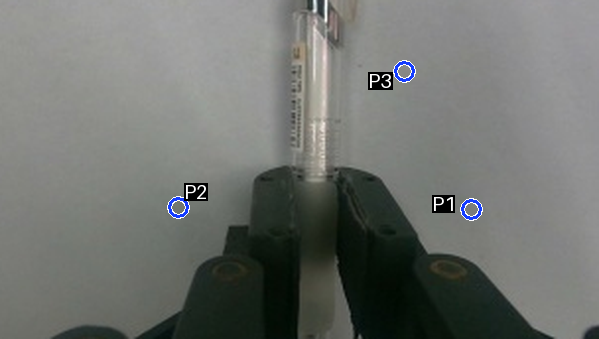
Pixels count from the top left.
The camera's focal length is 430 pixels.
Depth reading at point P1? 4.7 in.
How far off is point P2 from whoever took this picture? 4.3 in.
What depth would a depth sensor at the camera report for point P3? 4.3 in.
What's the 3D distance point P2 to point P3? 2.6 in.
